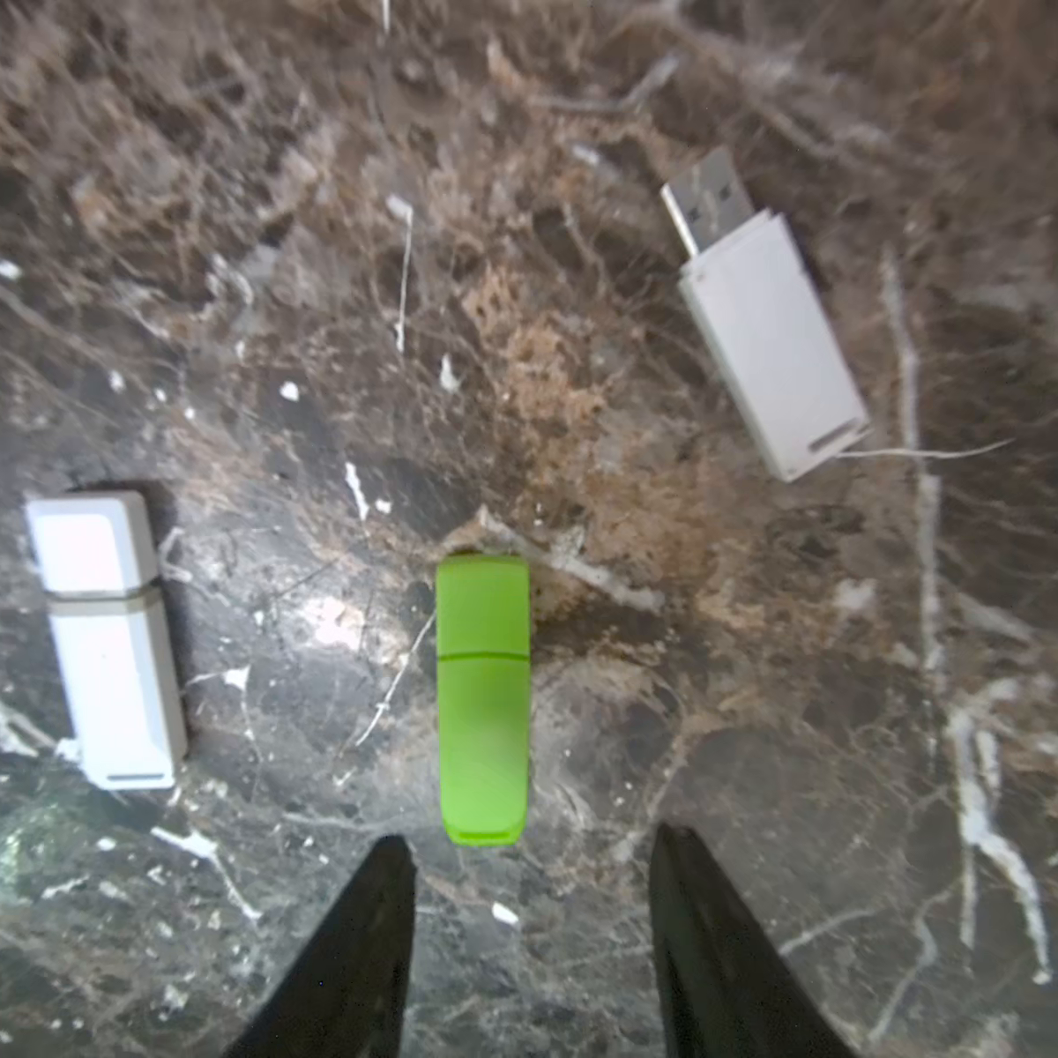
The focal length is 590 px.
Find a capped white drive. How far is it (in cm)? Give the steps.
Location: (108, 640)
Endpoints: (83, 493), (145, 789)
Span in the image = √((145 − 83)² + (789 − 493)²) = 302 px
True span ≈ 5.8 cm
Depth = focal length × true span ÷ span in the image = 590 × 5.8 ÷ 302 = 11.3 cm
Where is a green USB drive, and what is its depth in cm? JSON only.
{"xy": [483, 696], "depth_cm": 11.8}
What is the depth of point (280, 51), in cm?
9.8
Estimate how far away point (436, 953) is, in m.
0.143
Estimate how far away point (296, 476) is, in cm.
11.4
